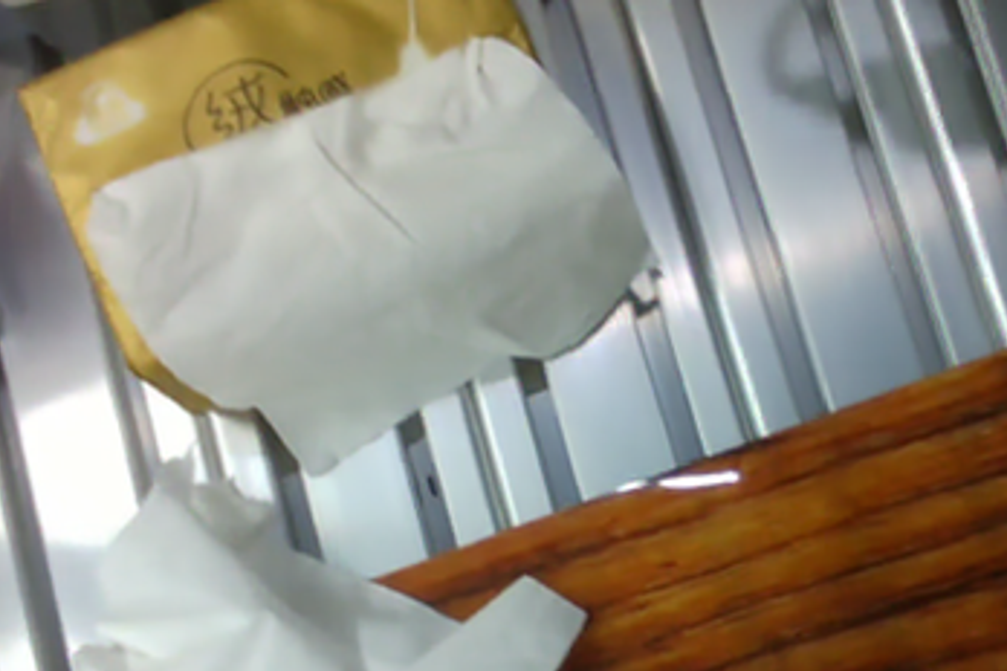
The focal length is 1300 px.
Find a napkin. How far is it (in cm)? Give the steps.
Location: (392, 244)
Opposite edges: (158, 356), (593, 139)
Size in pixels = sqrt((593 - 158)**2 + (356 - 139)**2) = 486 px
Physical size ~ 12.8 cm
Depth = focal length * physical size / size in pixels = 1300 * 12.8 / 486 = 34.2 cm
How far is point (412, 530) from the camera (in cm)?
39.0
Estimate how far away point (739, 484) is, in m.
0.388
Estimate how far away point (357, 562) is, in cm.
38.9
